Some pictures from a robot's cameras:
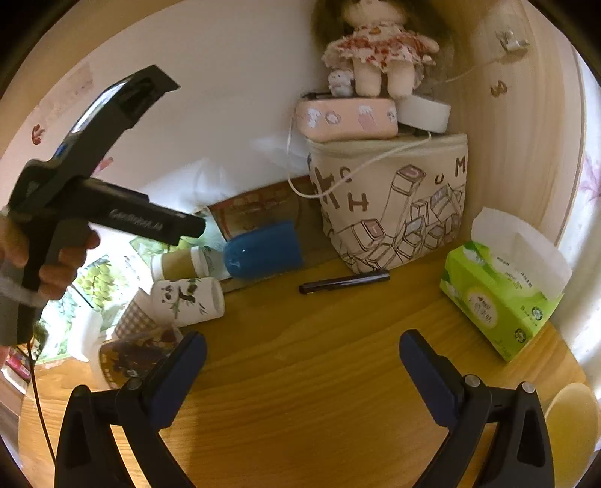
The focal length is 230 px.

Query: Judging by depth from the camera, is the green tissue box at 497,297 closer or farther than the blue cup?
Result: closer
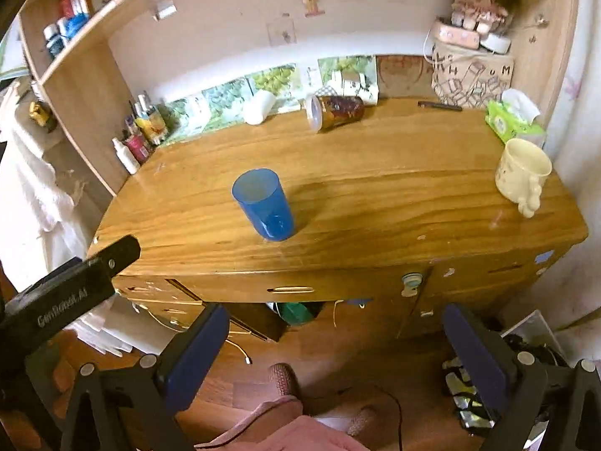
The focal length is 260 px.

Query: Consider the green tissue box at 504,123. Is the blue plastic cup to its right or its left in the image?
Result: left
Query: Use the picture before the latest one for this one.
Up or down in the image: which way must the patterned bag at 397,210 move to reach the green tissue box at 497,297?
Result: down
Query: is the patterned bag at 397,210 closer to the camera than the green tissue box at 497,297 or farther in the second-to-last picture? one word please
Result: farther
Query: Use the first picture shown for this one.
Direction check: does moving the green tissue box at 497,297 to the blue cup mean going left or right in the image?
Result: left
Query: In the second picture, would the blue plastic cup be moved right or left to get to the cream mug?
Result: right
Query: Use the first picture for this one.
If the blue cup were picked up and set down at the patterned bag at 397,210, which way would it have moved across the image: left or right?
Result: right
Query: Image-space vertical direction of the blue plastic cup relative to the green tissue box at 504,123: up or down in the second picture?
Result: down
